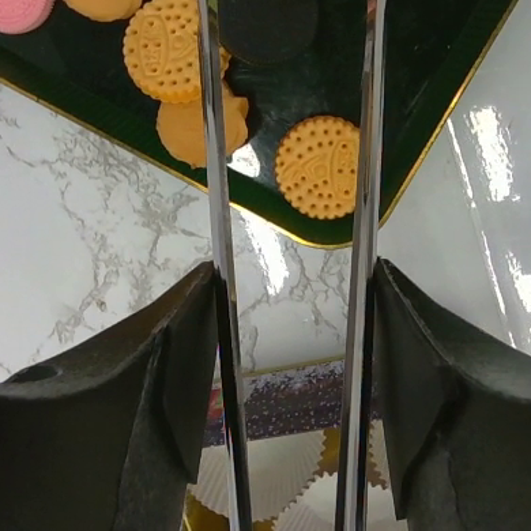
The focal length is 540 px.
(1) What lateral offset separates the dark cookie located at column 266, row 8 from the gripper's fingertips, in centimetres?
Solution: 1.2 cm to the left
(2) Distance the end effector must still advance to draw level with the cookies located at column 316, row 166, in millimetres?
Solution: 90 mm
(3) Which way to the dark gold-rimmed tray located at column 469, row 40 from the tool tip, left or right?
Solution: right
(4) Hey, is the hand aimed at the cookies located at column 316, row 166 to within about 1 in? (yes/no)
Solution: no
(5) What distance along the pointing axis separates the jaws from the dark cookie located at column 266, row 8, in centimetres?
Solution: 12.5 cm
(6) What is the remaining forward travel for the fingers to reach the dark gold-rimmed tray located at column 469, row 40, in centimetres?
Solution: 12.1 cm
